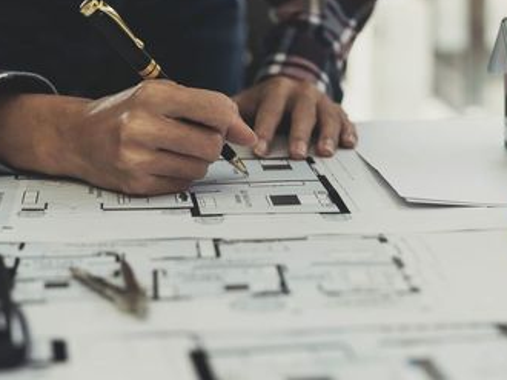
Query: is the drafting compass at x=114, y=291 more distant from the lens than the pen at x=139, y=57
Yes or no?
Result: no
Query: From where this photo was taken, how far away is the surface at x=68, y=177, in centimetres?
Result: About 121.7 cm from the camera.
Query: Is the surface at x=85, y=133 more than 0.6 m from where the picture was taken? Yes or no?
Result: yes
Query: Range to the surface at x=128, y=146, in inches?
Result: Close to 45.8 in.
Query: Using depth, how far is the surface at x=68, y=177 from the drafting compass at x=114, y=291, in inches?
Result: Just about 10.5 in.
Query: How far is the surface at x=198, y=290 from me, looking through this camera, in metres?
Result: Around 0.969 m.
